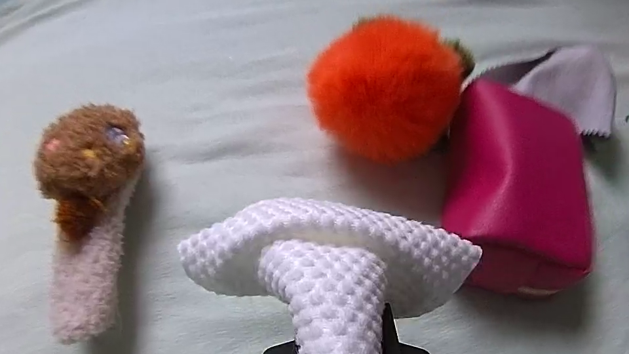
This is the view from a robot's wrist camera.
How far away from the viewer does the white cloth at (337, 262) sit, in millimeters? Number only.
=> 99
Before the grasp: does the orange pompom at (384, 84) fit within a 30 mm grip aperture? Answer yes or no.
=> no
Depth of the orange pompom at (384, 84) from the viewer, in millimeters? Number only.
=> 165
